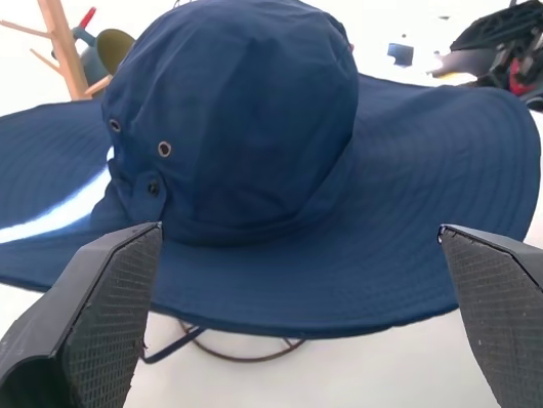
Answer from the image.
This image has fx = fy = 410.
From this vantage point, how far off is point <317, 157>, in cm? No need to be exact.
approximately 20 centimeters
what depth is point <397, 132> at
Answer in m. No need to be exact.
approximately 0.23 meters
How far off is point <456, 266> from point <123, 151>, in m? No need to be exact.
approximately 0.16 meters
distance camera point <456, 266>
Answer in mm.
approximately 99 millimeters
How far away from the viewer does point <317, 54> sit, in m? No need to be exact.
approximately 0.19 meters
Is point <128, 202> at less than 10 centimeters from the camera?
no
